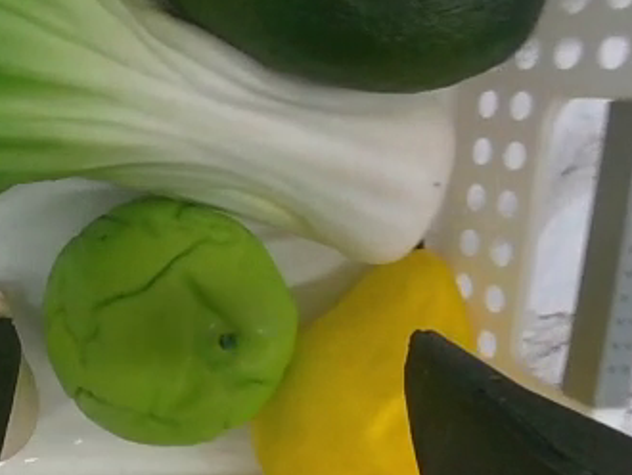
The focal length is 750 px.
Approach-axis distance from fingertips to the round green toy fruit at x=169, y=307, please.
2.3cm
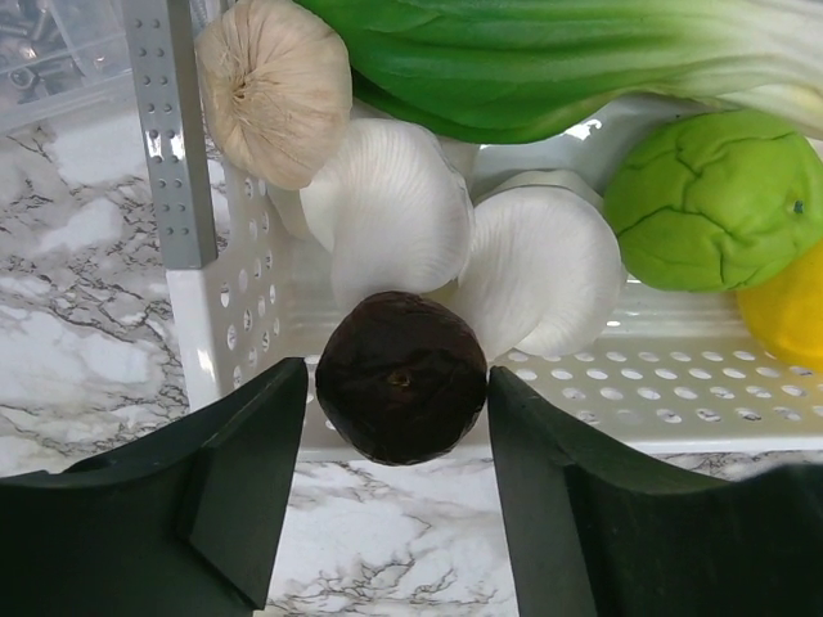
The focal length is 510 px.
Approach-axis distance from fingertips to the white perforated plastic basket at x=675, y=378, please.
3.3cm
